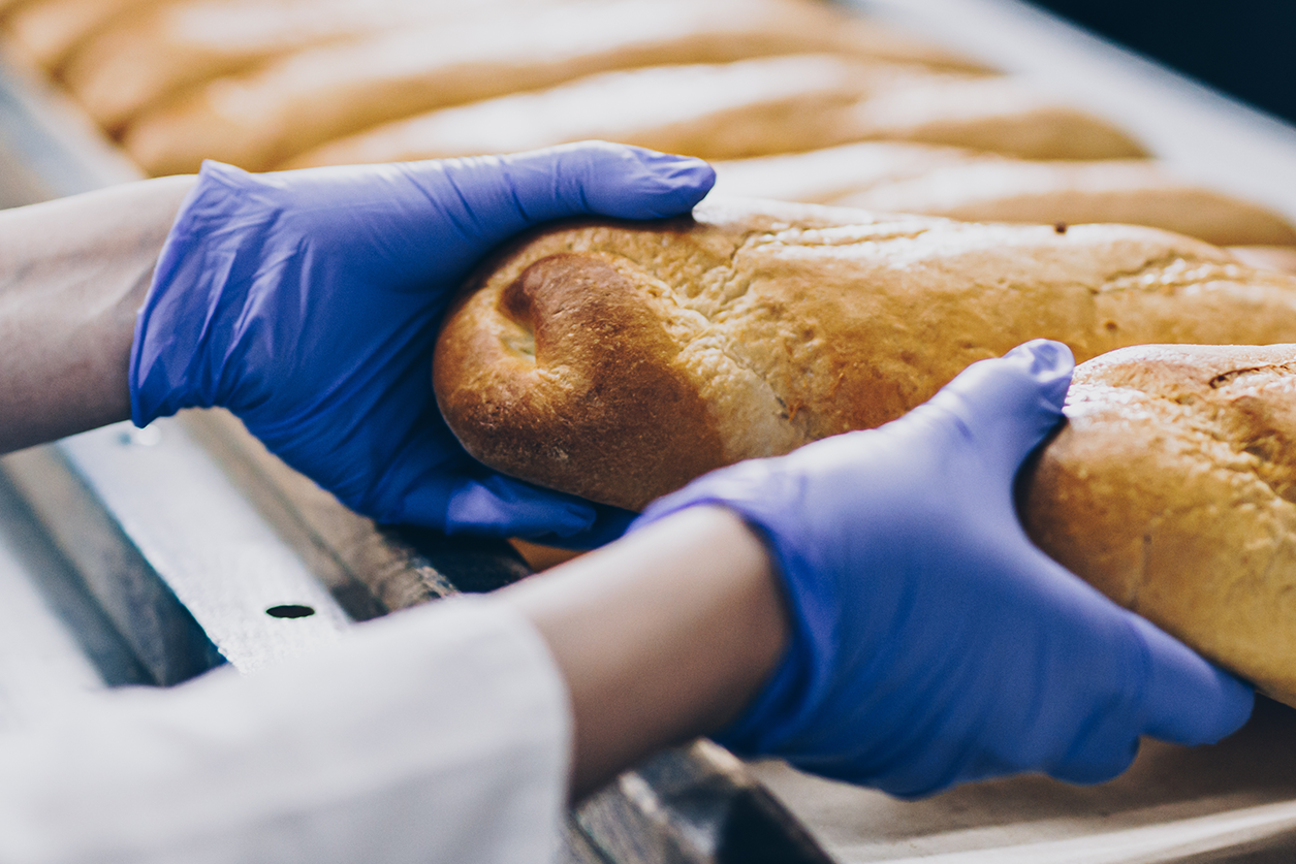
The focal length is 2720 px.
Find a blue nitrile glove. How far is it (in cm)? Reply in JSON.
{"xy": [952, 606], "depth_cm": 57.9}
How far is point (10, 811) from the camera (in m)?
0.50
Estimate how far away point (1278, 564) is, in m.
0.61
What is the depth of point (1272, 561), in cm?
61.4
